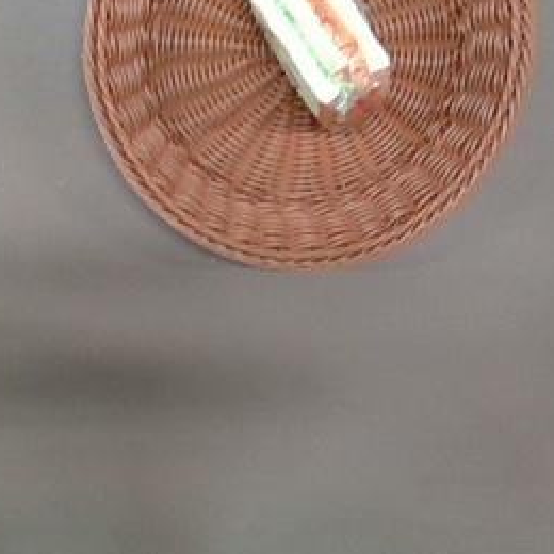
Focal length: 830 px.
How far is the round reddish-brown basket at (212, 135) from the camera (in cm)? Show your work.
Real size ≈ 28.9 cm
Edge pixels: (86, 33), (533, 33)
Size in pixels = 533 − 86 = 447 px
Distance from the camera = focal length × real size / size in pixels = 830 × 28.9 / 447 = 53.7 cm
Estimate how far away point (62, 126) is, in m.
0.60
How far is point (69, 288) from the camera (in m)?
0.64
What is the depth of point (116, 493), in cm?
69.4
